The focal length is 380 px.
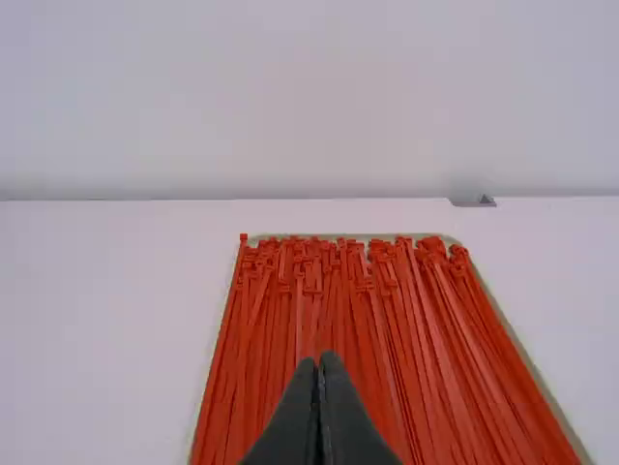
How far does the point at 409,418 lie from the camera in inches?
10.54

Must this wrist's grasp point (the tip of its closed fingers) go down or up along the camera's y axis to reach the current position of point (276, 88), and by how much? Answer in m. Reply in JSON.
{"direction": "up", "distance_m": 0.231}

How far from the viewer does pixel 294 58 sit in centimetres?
48.5

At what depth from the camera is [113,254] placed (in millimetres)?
437

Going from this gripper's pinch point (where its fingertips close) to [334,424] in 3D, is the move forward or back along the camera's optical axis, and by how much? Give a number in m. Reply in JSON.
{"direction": "back", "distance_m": 0.034}

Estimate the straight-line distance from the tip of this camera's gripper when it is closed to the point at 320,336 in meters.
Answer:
0.242

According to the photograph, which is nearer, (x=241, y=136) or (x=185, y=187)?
(x=241, y=136)

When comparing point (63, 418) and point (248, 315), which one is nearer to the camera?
point (63, 418)

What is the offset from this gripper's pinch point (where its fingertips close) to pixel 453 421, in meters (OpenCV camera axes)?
(0.096, 0.098, 0.172)

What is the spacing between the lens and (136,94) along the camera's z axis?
1.631ft

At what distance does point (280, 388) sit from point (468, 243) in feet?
0.987

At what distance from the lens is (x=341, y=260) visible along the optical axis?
0.419 metres

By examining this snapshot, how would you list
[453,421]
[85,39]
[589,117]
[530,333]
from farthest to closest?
[589,117]
[85,39]
[530,333]
[453,421]

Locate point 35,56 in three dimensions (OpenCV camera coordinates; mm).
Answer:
(-352, -223, 466)

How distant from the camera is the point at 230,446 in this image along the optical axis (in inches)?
9.87

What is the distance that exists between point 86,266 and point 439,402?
0.384 metres

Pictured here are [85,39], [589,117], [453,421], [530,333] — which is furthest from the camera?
[589,117]

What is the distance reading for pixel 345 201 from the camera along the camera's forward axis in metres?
0.557

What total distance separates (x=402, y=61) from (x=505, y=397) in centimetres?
41.1

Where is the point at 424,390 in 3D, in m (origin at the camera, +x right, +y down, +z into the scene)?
(0.081, 0.117, 0.285)

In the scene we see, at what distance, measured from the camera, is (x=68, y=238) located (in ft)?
1.511

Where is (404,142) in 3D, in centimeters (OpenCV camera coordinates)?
(12.7, -13.7, 55.2)

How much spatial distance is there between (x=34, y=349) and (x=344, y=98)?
0.444m

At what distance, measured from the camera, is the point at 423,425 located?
0.264m

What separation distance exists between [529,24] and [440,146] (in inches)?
7.21

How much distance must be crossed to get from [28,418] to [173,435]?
109 millimetres

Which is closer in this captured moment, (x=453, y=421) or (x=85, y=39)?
(x=453, y=421)
